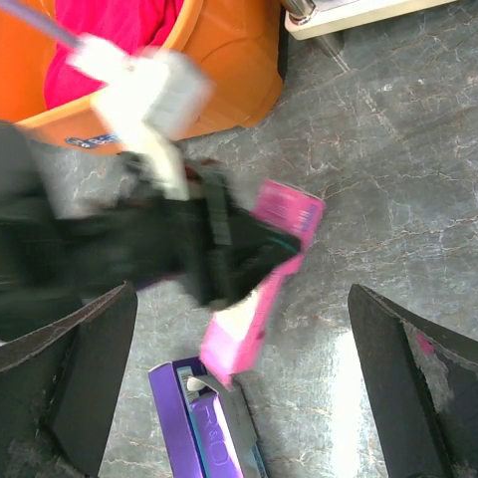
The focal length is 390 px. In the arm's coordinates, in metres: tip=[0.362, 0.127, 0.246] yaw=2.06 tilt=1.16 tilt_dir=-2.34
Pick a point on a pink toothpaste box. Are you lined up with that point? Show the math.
Pink toothpaste box: pixel (230, 349)
Spot straight below the gripper: (398, 305)
Error right in the image ≈ -0.110 m
Error up in the image ≈ -0.033 m
Image right, in the arm's axes = (cos(yaw), sin(yaw)) = (cos(2.06), sin(2.06)) = (-0.470, 0.883)
Image up, in the arm's axes = (-sin(yaw), cos(yaw)) = (-0.883, -0.470)
Move = error right × image right + error up × image up = -0.110 × (-0.470, 0.883) + (-0.033) × (-0.883, -0.470) = (0.081, -0.082) m
Target = tip + move = (0.362, 0.127) + (0.081, -0.082) = (0.443, 0.045) m
Length of the move = √(0.081² + (-0.082)²) = 0.115 m
Lined up (within 0.02 m)? 0.115 ≥ 0.02, so no
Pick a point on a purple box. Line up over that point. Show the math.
Purple box: pixel (210, 437)
Spot straight below the gripper: (398, 305)
Error right in the image ≈ -0.172 m
Error up in the image ≈ -0.121 m
Image right, in the arm's axes = (cos(yaw), sin(yaw)) = (cos(2.06), sin(2.06)) = (-0.470, 0.883)
Image up, in the arm's axes = (-sin(yaw), cos(yaw)) = (-0.883, -0.470)
Move = error right × image right + error up × image up = -0.172 × (-0.470, 0.883) + (-0.121) × (-0.883, -0.470) = (0.188, -0.095) m
Target = tip + move = (0.362, 0.127) + (0.188, -0.095) = (0.550, 0.032) m
Length of the move = √(0.188² + (-0.095)²) = 0.211 m
Lined up before moving (within 0.02 m)? 0.211 ≥ 0.02, so no
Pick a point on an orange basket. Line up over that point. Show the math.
Orange basket: pixel (227, 37)
Spot straight below the gripper: (398, 305)
Error right in the image ≈ -0.091 m
Error up in the image ≈ 0.227 m
Image right, in the arm's axes = (cos(yaw), sin(yaw)) = (cos(2.06), sin(2.06)) = (-0.470, 0.883)
Image up, in the arm's axes = (-sin(yaw), cos(yaw)) = (-0.883, -0.470)
Move = error right × image right + error up × image up = -0.091 × (-0.470, 0.883) + 0.227 × (-0.883, -0.470) = (-0.158, -0.187) m
Target = tip + move = (0.362, 0.127) + (-0.158, -0.187) = (0.204, -0.060) m
Length of the move = √((-0.158)² + (-0.187)²) = 0.245 m
Lined up before moving (within 0.02 m)? 0.245 ≥ 0.02, so no
